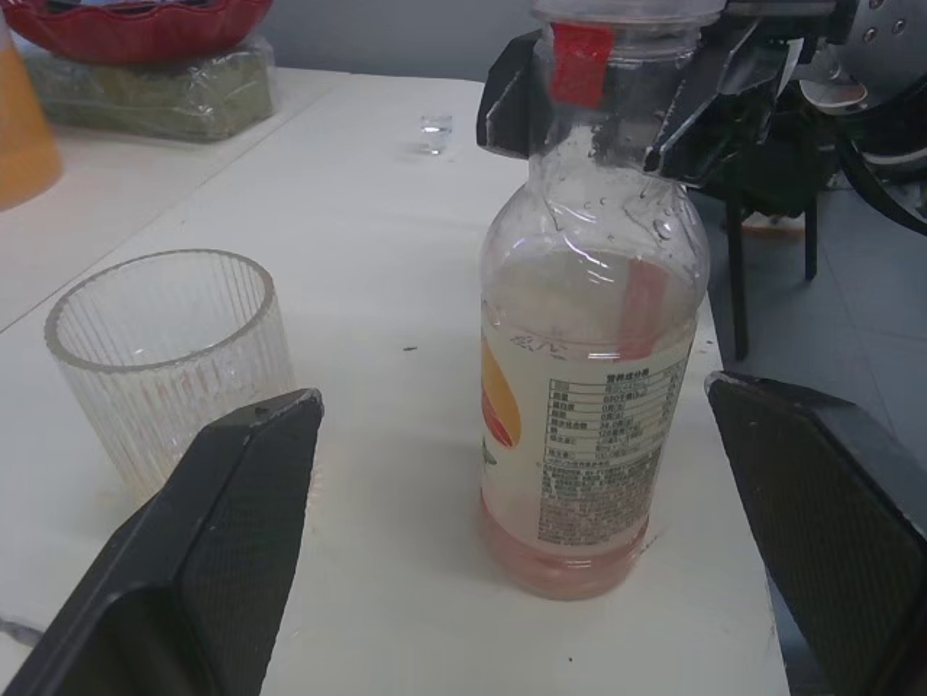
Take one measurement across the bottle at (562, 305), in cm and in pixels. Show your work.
Physical size ~ 5.6 cm
Edge pixels: (483, 304), (697, 307)
Size in the image = sqrt((697 - 483)**2 + (307 - 304)**2) = 214 px
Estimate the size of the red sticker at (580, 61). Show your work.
Physical size ~ 1.5 cm
Edge pixels: (577, 105), (584, 27)
Size in the image = sqrt((584 - 577)**2 + (105 - 27)**2) = 78 px
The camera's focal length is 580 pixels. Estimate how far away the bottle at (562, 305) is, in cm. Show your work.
Depth = focal length * physical size / size in the image = 580 * 5.6 / 214 = 15.2 cm
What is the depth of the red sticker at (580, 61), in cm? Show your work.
Depth = focal length * physical size / size in the image = 580 * 1.5 / 78 = 11.2 cm
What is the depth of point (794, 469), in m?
0.08
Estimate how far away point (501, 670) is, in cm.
18.3
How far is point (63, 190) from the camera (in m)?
0.45
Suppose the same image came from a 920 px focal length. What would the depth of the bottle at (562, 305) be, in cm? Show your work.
Depth = focal length * physical size / size in the image = 920 * 5.6 / 214 = 24.1 cm
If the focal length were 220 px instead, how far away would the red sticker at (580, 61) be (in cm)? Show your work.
Depth = focal length * physical size / size in the image = 220 * 1.5 / 78 = 4.2 cm
